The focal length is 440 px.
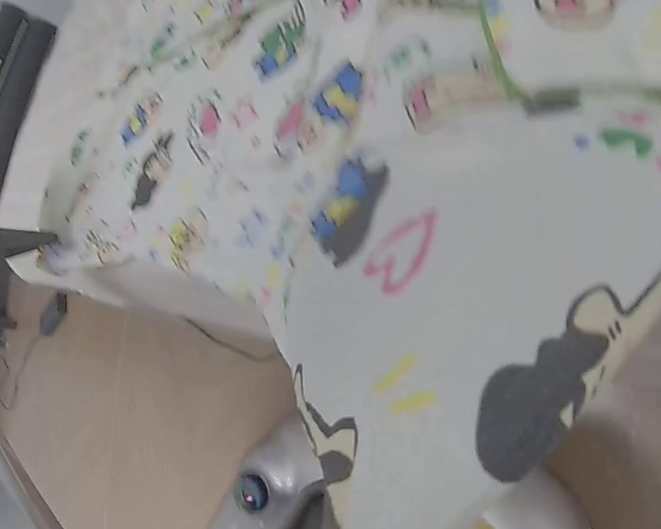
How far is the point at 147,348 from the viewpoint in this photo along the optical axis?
3.615 feet

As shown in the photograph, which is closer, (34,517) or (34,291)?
(34,517)

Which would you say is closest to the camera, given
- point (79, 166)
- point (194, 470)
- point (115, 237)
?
point (115, 237)

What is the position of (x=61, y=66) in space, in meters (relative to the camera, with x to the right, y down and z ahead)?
(-0.502, -0.365, 0.690)

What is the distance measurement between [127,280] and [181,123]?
176 mm

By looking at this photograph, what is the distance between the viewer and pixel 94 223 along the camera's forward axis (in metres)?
0.40

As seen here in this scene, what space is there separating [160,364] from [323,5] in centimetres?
100.1

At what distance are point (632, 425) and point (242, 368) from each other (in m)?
0.69

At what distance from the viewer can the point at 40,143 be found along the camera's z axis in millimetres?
631

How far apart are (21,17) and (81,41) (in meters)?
1.81

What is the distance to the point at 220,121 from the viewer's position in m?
0.29

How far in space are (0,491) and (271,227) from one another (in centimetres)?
31.2

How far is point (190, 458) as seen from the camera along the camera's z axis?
913 mm

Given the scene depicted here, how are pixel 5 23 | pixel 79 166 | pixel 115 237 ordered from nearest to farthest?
pixel 115 237 < pixel 79 166 < pixel 5 23

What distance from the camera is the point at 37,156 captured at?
2.055 ft

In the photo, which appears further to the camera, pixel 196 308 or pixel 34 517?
pixel 196 308

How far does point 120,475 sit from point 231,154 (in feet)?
3.82

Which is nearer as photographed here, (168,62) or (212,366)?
(168,62)

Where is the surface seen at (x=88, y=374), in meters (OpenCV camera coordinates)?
(-0.790, 0.359, 1.297)

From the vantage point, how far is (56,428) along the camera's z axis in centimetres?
139.3

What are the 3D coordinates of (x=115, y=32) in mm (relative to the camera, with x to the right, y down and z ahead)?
(-291, -309, 508)

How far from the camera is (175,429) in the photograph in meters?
0.96

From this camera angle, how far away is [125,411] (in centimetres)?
111.7
